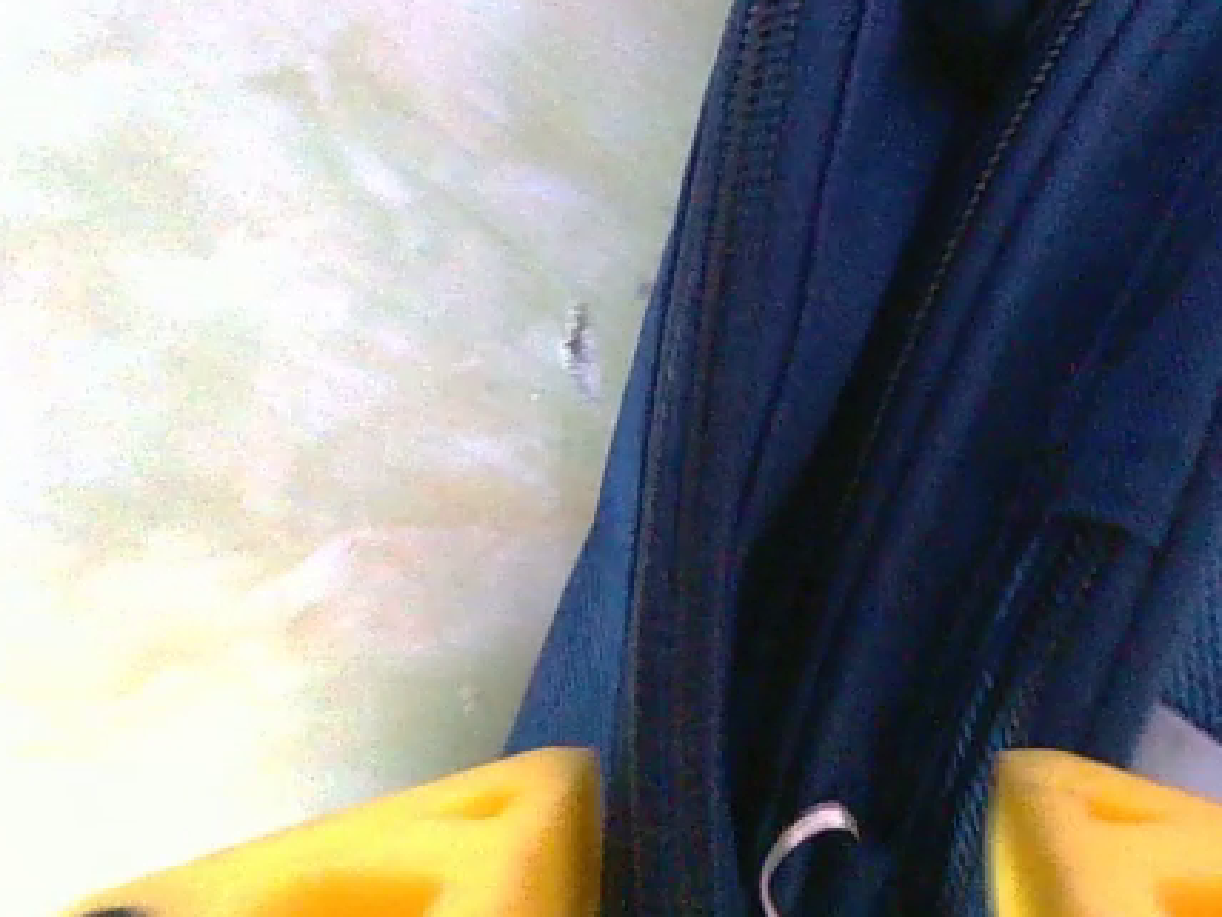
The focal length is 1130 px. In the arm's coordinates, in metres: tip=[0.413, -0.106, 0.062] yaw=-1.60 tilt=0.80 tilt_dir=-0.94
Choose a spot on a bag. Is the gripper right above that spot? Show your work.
Bag: at (1172, 307)
Spot straight below the gripper: (757, 718)
Error right in the image ~ 0.046 m
Error up in the image ~ 0.036 m
Image right, in the arm's axes = (cos(yaw), sin(yaw)) = (cos(-1.60), sin(-1.60)) = (-0.029, -1.000)
Image up, in the arm's axes = (-sin(yaw), cos(yaw)) = (1.000, -0.029)
Move = error right * image right + error up * image up = 0.046 * (-0.029, -1.000) + 0.036 * (1.000, -0.029) = (0.035, -0.047) m
New position = tip + move = (0.413, -0.106) + (0.035, -0.047) = (0.448, -0.153) m
Length of the move = sqrt(0.035**2 + (-0.047)**2) = 0.059 m
Lined up (within 0.02 m)? 0.059 >= 0.02, so no
